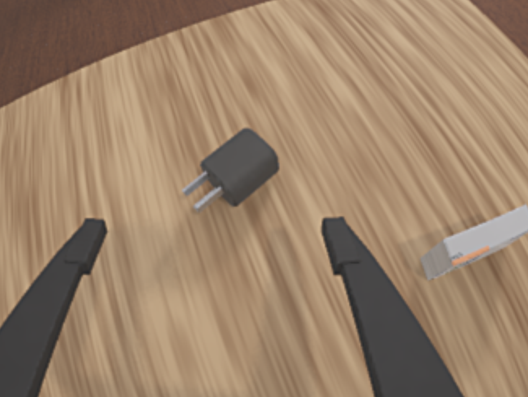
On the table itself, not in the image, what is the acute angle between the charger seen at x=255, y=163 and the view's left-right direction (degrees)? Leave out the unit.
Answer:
42
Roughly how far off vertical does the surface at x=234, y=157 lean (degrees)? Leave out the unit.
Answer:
90
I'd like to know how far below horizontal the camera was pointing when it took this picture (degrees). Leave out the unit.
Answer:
66
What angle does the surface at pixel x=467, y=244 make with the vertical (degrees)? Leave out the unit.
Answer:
90
